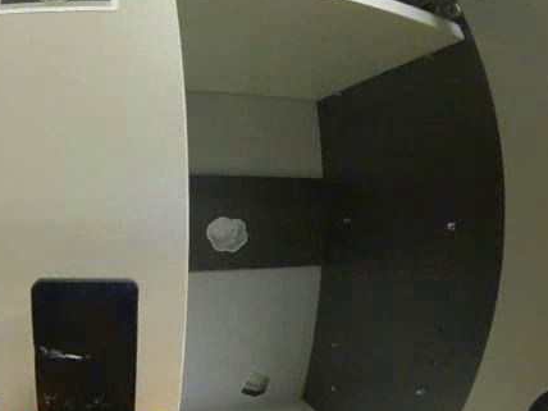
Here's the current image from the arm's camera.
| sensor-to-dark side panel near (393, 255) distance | 16.0 inches |
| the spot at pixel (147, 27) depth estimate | 5.9 inches |
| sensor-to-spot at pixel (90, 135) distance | 5.5 inches |
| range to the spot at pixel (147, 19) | 5.9 inches |
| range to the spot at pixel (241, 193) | 19.0 inches |
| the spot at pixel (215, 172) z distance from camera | 18.5 inches |
